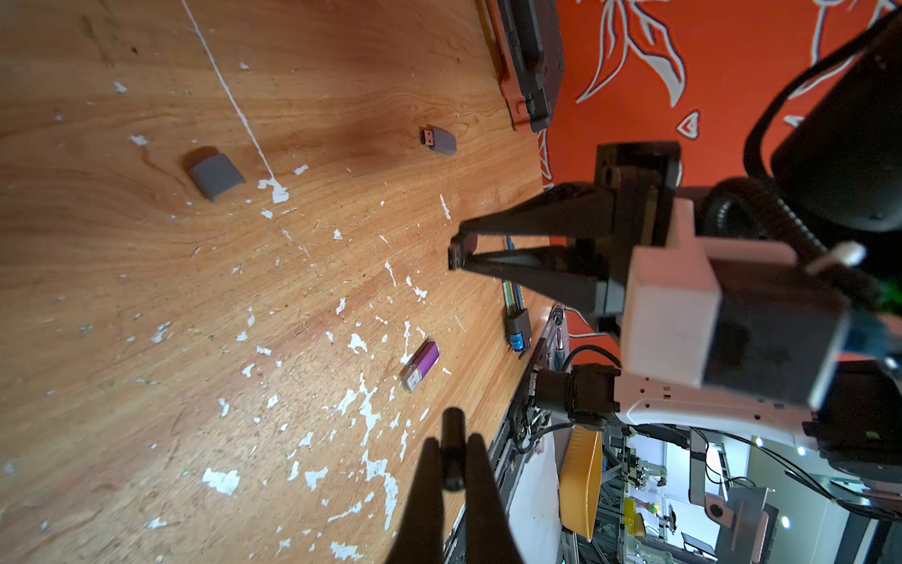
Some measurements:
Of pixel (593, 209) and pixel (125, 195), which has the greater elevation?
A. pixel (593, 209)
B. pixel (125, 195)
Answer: A.
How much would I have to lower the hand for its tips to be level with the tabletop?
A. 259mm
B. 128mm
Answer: B.
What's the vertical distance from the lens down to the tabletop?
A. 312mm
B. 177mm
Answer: B.
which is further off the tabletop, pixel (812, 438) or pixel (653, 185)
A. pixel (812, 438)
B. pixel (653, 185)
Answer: A.
